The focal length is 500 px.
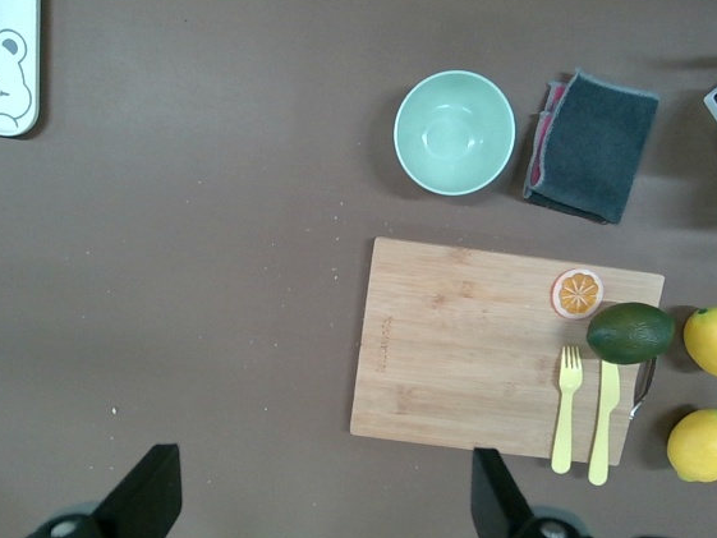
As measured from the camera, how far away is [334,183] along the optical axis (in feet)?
1.82

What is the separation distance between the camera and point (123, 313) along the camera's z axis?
587mm

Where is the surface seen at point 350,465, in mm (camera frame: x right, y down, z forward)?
(-9, 245, 609)

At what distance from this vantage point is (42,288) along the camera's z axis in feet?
1.92

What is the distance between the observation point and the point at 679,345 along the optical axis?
573mm

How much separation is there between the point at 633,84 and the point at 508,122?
0.531 ft

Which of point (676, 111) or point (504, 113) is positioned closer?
point (504, 113)

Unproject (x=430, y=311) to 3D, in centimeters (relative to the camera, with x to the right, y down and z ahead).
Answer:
(8.1, 4.8, 56.0)

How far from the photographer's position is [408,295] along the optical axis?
55.8cm

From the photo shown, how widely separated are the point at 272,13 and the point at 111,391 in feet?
1.57

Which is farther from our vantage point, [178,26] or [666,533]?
[666,533]

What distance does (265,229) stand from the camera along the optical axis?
566 millimetres

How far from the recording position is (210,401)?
0.60 metres

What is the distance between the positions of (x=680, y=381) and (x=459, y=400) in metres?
0.27

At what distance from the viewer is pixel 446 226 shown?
1.836 feet

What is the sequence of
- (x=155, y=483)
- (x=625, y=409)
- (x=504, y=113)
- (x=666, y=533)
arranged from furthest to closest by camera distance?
(x=666, y=533)
(x=625, y=409)
(x=504, y=113)
(x=155, y=483)

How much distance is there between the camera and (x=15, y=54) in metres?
0.54

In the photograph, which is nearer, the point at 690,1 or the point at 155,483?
the point at 155,483

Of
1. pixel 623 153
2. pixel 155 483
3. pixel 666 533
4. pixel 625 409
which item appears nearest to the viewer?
pixel 155 483

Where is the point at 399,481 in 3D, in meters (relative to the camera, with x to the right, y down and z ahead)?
(0.051, 0.265, 0.611)

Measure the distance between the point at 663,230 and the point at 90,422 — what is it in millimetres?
721

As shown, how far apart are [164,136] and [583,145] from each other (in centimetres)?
45.6

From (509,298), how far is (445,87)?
0.780ft
